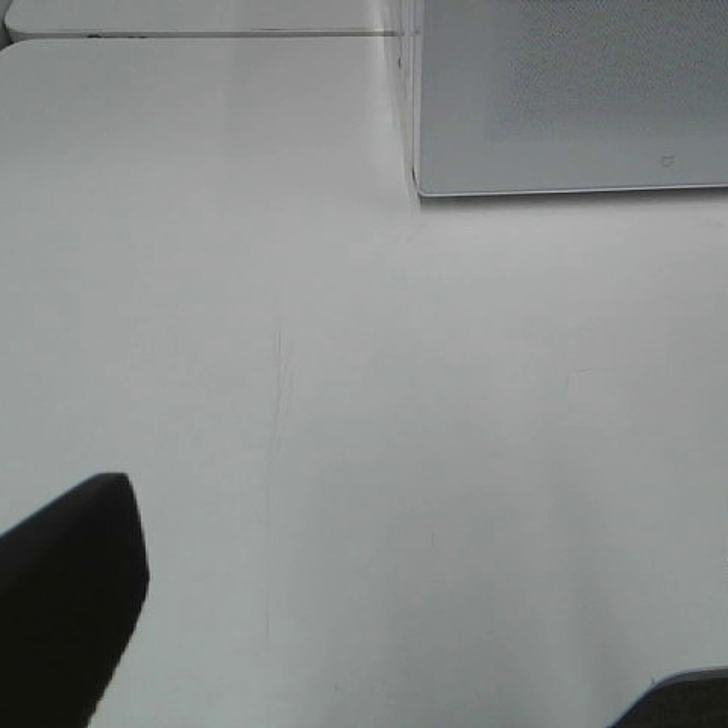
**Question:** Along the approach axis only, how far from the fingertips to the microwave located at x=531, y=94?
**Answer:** ~389 mm

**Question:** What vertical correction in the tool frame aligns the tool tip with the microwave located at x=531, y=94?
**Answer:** up: 44 mm

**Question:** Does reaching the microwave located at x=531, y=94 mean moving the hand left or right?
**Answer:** right

